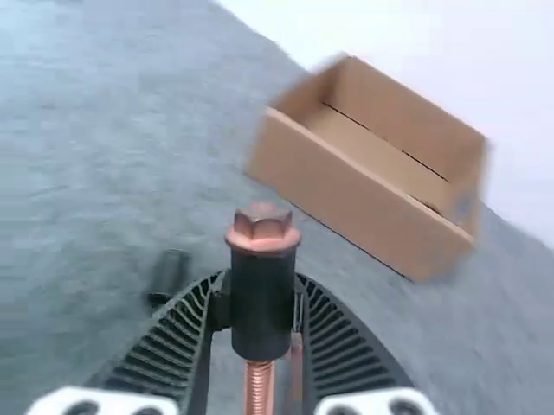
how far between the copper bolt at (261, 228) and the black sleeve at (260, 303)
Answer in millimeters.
20
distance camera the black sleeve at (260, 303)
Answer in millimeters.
103
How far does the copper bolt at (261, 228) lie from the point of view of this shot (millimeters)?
99
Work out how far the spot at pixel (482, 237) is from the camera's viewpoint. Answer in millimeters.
422
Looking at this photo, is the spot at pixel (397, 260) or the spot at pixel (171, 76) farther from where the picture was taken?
spot at pixel (171, 76)
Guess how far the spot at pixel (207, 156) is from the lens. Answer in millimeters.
343
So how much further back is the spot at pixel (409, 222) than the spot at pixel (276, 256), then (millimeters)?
200
